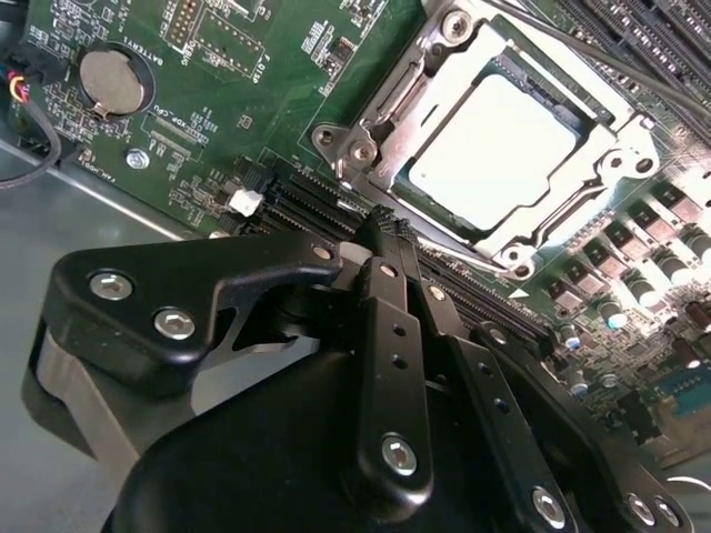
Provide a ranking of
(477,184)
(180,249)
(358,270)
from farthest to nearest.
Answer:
(477,184)
(358,270)
(180,249)

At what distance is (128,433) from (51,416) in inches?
1.04

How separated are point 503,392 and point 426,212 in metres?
0.09

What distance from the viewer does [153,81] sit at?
14.4cm

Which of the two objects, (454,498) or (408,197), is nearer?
(454,498)

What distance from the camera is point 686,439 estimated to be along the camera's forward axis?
200 millimetres

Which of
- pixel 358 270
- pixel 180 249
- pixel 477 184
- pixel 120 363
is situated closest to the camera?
pixel 120 363

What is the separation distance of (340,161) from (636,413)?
0.19 metres

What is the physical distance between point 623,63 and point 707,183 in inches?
2.26

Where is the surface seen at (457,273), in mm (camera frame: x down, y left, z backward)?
(4, -42, -180)

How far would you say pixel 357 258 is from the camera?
0.13 m

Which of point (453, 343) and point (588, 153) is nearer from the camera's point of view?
point (453, 343)

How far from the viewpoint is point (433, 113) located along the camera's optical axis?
0.451 ft

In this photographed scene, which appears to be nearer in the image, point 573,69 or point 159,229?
point 573,69

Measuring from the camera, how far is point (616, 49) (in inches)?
5.07

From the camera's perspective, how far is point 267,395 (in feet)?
0.23

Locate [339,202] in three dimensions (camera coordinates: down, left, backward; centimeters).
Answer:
(-2.3, 0.5, -16.5)

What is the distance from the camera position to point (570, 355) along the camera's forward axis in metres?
0.20

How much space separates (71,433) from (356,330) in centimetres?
5.6

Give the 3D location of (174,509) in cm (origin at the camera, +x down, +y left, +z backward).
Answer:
(2.8, 2.1, -5.0)

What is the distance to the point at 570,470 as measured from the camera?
0.09 metres

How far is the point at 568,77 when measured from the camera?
13.4 cm

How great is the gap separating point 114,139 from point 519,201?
0.475 feet
